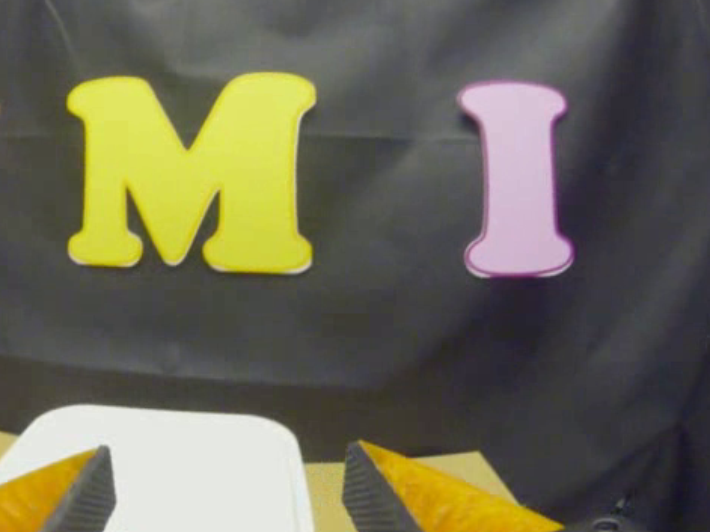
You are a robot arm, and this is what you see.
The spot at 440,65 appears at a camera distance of 0.61 m.
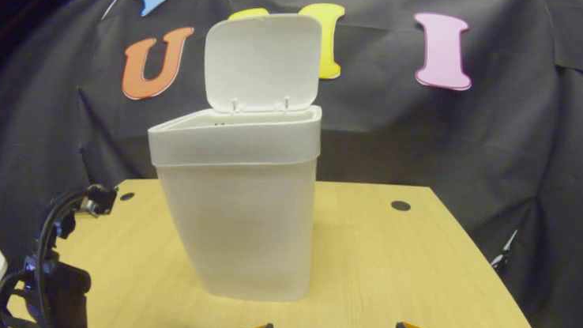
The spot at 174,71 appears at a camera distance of 0.72 m.
